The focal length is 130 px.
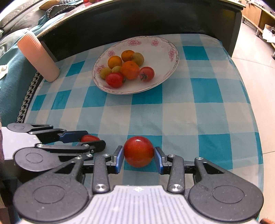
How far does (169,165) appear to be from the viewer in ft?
0.310

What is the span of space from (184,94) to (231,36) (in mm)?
277

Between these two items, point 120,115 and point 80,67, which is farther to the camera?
point 80,67

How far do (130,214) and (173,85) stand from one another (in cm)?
22.6

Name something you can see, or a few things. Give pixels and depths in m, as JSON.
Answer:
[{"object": "rounder red tomato", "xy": [139, 151], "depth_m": 0.136}, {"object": "dark wall", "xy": [137, 20], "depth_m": 0.262}, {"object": "blue-and-white checked cloth", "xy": [171, 112], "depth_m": 0.208}, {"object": "ribbed pink cylinder", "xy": [38, 56], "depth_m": 0.246}]

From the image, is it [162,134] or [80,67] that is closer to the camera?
[162,134]

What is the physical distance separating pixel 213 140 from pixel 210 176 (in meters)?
0.132

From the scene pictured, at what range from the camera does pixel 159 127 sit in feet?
0.663

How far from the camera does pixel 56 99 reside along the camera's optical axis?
11.53 inches

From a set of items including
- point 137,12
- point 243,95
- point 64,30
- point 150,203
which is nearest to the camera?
point 150,203

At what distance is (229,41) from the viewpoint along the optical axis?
10.07 inches

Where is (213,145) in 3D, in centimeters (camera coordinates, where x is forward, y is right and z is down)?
(16.7, 11.4, 3.9)

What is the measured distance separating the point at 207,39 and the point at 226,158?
302mm

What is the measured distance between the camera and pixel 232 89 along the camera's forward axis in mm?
194

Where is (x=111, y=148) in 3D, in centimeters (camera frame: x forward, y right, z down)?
(20.5, -4.5, 4.8)

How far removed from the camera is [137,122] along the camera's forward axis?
0.215 m

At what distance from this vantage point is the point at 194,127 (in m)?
0.187

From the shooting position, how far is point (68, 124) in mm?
247
